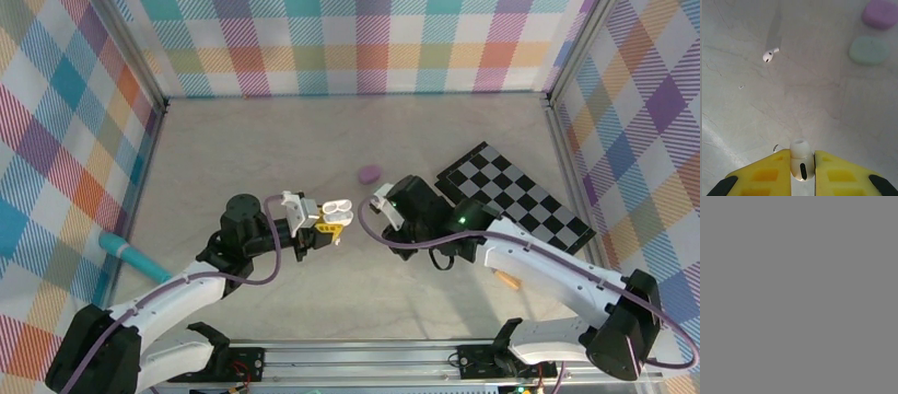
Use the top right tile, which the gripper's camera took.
Q1. The mint case at (869, 49) — real length? [centimetres] A rough figure will do.
A1. Roughly 6 cm.

Q2. How far apart, point to point, are the white earbud at (800, 147) and the mint case at (869, 49)? [centimetres] A rough figure will do.
A2. Roughly 22 cm.

Q3. With the gripper opened to 7.1 cm, will the mint case at (869, 49) fit between the fingers? Write 1 for yes and 0 for no.
A3. 1

